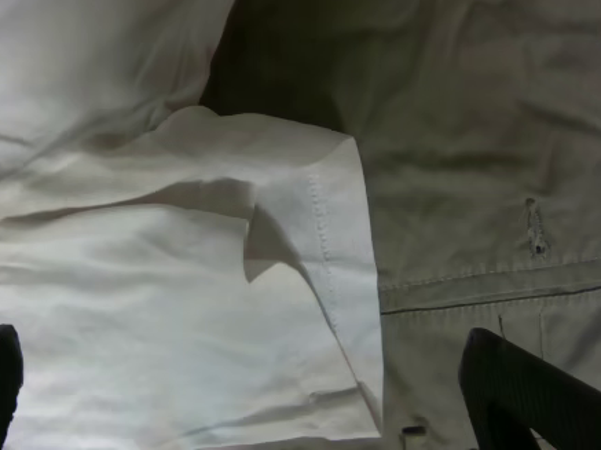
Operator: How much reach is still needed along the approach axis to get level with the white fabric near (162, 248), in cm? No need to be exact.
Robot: Still 8 centimeters.
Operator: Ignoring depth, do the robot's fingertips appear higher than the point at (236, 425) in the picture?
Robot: Yes.
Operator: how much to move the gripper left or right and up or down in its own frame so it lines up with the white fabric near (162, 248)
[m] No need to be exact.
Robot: Move the gripper 0.03 meters to the left and 0.02 meters down.
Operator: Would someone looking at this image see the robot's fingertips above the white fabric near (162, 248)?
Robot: No.
